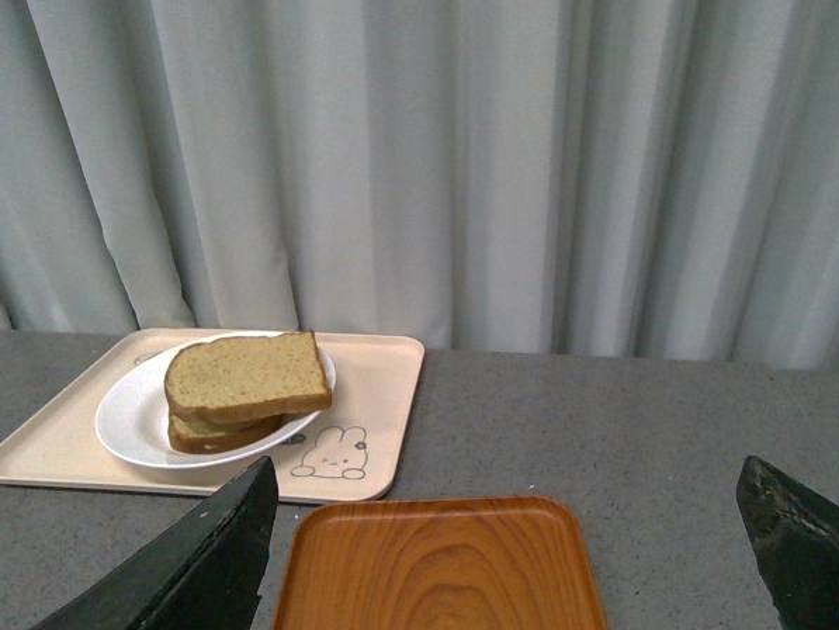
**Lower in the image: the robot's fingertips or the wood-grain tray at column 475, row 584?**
the wood-grain tray at column 475, row 584

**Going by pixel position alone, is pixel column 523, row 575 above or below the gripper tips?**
below

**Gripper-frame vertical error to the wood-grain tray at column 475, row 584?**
down by 27.9 centimetres

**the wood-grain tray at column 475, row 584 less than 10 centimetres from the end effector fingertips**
no

